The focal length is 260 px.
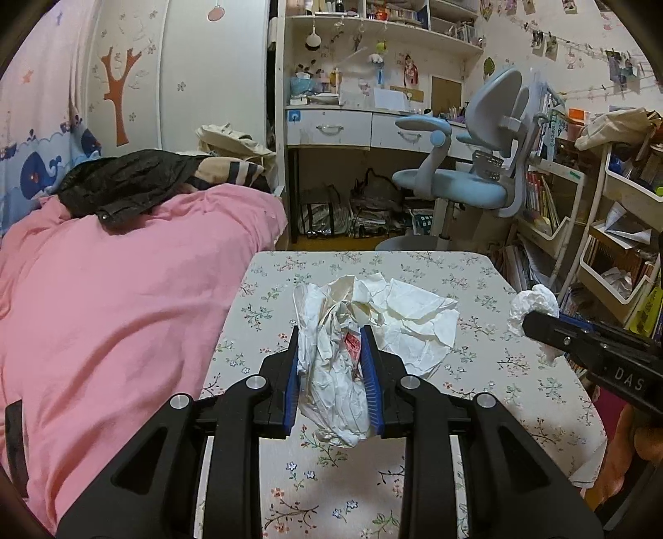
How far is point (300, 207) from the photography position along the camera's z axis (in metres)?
1.491

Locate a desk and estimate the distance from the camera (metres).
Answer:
[352, 128], 1.089 metres

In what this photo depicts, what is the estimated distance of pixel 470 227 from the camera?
1.014 m

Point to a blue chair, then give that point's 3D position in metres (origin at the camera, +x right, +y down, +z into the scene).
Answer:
(468, 182), at (0.420, -0.265, 0.661)

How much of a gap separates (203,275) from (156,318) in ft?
0.440

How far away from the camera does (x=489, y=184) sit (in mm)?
654

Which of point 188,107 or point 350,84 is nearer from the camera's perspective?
point 188,107

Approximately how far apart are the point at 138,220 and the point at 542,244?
1.298m

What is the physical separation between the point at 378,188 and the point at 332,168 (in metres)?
0.336

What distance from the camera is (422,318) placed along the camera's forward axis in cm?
12.9

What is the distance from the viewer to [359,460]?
0.589ft

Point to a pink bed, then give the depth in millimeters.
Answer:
(124, 311), 232 millimeters

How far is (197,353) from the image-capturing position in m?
0.268

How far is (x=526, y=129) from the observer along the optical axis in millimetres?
500

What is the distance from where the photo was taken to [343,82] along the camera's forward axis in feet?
4.443

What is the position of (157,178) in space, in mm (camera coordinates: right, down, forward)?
(-508, -268, 595)

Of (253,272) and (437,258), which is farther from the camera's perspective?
(437,258)

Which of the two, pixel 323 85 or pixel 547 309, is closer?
pixel 547 309

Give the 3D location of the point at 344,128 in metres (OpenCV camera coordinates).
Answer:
(0.071, -0.672, 1.089)

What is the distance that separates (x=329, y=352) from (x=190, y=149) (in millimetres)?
1312

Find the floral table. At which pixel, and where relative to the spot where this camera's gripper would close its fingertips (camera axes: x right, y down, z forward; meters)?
(489,373), offset (0.200, 0.095, 0.123)
